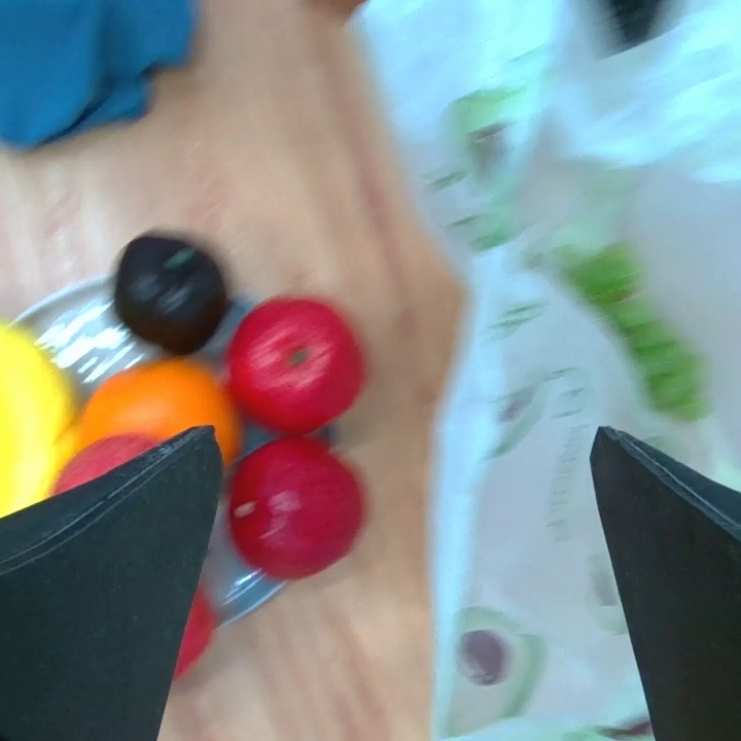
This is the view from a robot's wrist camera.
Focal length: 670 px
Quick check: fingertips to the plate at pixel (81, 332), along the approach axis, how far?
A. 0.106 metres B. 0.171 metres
B
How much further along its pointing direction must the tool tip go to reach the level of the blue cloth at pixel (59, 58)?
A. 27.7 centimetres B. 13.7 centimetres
A
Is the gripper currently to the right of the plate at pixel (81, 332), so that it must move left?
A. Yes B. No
A
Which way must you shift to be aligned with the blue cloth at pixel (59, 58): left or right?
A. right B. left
B
